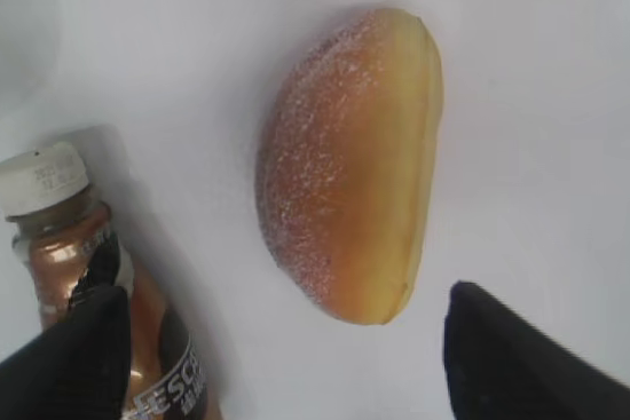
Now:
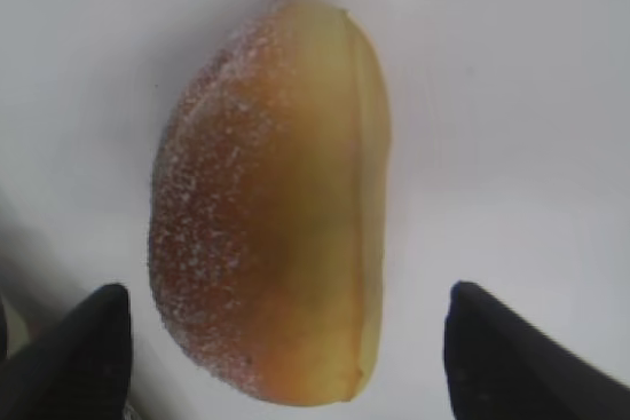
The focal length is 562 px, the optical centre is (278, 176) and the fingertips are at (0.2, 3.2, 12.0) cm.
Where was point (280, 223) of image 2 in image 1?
[369, 150]
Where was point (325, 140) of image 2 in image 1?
[405, 96]
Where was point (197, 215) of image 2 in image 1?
[311, 141]
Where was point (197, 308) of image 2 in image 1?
[299, 212]
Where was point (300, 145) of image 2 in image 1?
[388, 97]
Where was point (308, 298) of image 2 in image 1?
[380, 211]
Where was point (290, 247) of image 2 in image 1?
[373, 169]
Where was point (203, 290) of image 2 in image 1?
[306, 197]
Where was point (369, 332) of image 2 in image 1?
[415, 253]
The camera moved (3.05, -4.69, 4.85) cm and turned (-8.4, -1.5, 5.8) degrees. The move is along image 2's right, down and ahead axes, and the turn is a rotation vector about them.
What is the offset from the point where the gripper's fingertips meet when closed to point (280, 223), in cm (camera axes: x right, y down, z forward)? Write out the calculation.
Same point in image 1: (369, 150)
Lens distortion: small
Corrected for the turn = (369, 150) rotated by (8.4, 1.5, -5.8) degrees = (379, 56)
Parallax in y = 56 - 223 = -167 px
Pixels from centre = 56 - 176 = -120 px
Depth = (focal length * move down - pixels from centre * move ahead) / parallax = (562 * (-4.69) - (-120) * 4.85) / (-167) = (-2635.78 - (-582)) / (-167) = -2053.78 / (-167) = 12.3 cm
Right of the camera = (x - centre x) * depth / focal length = (280 - 278) * 12.3 / 562 = 0.0 cm
Down from the camera = (y - centre y) * depth / focal length = (223 - 176) * 12.3 / 562 = 1.0 cm
Offset = (right, down, depth) - fingertips = (0.0, 1.0, 12.3) - (0.2, 3.2, 12.0) = (-0.2, -2.2, 0.3) cm
Between the fingers? no
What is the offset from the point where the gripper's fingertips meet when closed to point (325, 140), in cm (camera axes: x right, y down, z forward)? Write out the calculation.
Same point in image 1: (405, 96)
Lens distortion: small
Corrected for the turn = (405, 96) rotated by (8.4, 1.5, -5.8) degrees = (412, -5)
Parallax in y = -5 - 140 = -145 px
Pixels from centre = -5 - 176 = -181 px
Depth = (focal length * move down - pixels from centre * move ahead) / parallax = (562 * (-4.69) - (-181) * 4.85) / (-145) = (-2635.78 - (-877.85)) / (-145) = -1757.93 / (-145) = 12.1 cm
Right of the camera = (x - centre x) * depth / focal length = (325 - 278) * 12.1 / 562 = 1.0 cm
Down from the camera = (y - centre y) * depth / focal length = (140 - 176) * 12.1 / 562 = -0.8 cm
Offset = (right, down, depth) - fingertips = (1.0, -0.8, 12.1) - (0.2, 3.2, 12.0) = (0.8, -4.0, 0.1) cm
Between the fingers? no
